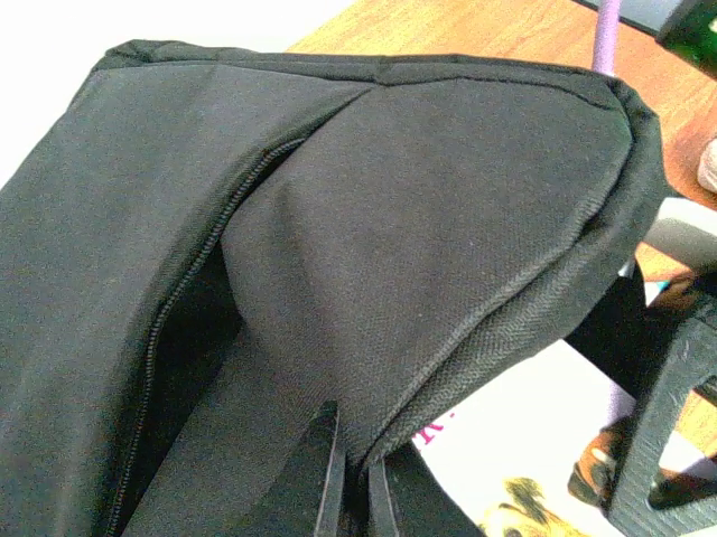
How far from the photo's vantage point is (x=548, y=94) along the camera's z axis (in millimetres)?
114

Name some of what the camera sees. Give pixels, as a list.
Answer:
- zip (173, 300)

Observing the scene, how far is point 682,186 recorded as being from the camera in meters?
0.381

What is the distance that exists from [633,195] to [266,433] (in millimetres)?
104

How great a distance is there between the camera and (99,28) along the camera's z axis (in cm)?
36.7

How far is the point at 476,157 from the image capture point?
0.111 metres

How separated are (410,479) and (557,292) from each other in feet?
0.151

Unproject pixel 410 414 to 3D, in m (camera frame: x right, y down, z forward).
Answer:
(0.010, 0.025, 0.076)

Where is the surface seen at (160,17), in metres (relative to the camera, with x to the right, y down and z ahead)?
(-0.176, -0.231, 0.395)

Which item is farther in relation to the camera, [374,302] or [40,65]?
[40,65]

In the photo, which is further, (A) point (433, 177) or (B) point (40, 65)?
(B) point (40, 65)

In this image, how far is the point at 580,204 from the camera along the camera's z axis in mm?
93

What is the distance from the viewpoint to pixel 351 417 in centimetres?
8.1

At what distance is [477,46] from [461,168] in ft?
1.476

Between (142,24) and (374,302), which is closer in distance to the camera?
(374,302)

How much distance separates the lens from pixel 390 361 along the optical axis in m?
0.084

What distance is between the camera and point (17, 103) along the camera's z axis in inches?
14.17
